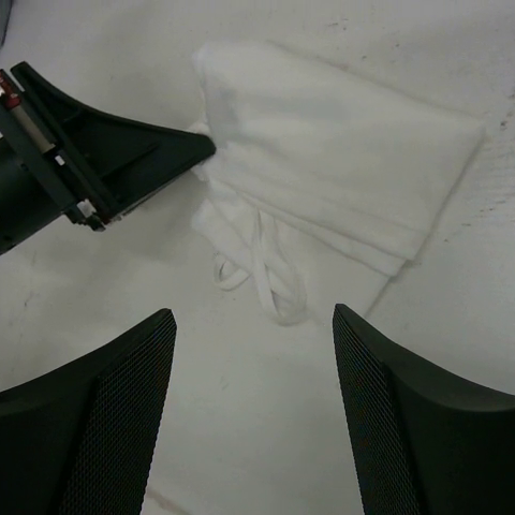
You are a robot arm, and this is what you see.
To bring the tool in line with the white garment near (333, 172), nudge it right.
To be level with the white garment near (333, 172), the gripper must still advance 0.116 m.
